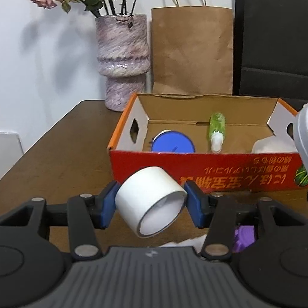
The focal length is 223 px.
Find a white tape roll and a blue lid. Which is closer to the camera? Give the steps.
White tape roll: pixel (150, 200), depth ≈ 12.0 cm
Blue lid: pixel (172, 141), depth ≈ 34.0 cm
Compare the depths: 12.0 < 34.0
Answer: white tape roll
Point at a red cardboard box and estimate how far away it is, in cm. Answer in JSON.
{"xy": [201, 170], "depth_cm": 26.9}
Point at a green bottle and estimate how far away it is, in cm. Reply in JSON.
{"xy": [217, 126], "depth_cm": 41.7}
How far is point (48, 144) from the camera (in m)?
0.416
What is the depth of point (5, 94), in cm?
71.9
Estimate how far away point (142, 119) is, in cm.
44.7
